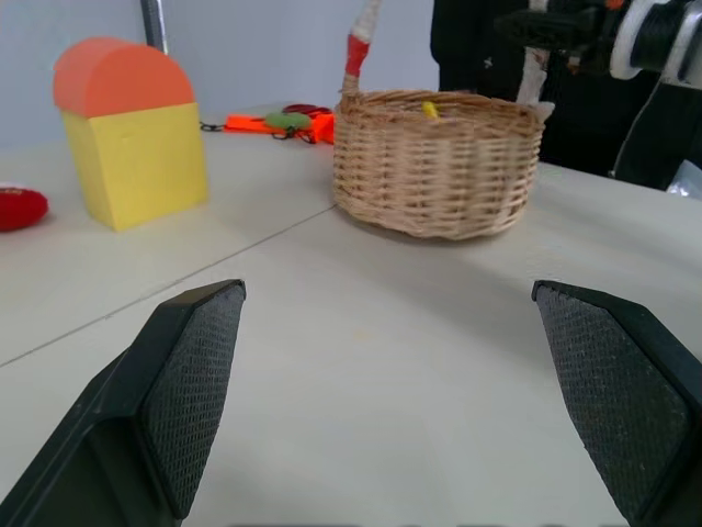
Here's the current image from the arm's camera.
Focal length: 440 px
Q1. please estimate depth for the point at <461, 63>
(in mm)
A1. 755 millimetres

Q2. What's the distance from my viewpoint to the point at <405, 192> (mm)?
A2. 357 millimetres

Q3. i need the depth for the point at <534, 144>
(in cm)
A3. 36.2 centimetres

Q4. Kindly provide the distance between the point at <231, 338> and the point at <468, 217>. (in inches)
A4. 11.9 inches

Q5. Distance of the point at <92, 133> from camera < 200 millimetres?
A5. No

